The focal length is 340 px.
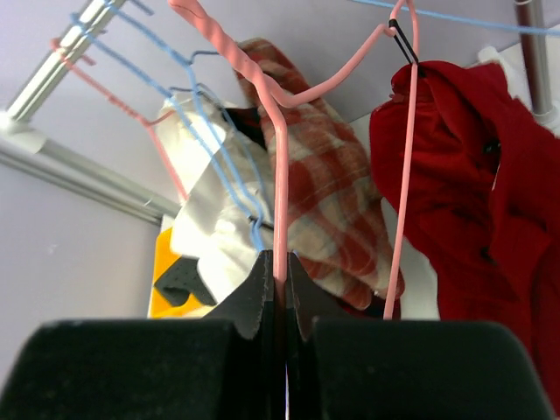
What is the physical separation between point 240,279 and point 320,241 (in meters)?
0.077

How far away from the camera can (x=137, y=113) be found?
2.415ft

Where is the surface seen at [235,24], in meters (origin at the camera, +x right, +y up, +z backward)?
(-0.080, 0.315, -0.567)

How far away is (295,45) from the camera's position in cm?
60.8

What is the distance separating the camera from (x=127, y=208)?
1070mm

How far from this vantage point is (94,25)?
0.911 feet

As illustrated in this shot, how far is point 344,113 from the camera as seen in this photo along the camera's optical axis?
761 mm

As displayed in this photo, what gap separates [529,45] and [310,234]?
0.363 m

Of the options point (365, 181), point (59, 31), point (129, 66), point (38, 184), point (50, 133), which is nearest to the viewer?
point (365, 181)

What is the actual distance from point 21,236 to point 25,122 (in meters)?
0.631

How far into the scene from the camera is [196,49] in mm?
606

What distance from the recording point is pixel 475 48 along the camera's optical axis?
62.5 centimetres

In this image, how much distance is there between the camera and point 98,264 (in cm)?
95.6

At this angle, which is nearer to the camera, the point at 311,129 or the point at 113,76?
the point at 311,129

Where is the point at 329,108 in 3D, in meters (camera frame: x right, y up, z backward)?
(0.063, 0.144, -0.466)

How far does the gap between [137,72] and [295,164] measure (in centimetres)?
47.0

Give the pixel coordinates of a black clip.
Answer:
[404, 39]

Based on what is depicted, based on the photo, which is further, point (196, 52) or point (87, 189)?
point (87, 189)
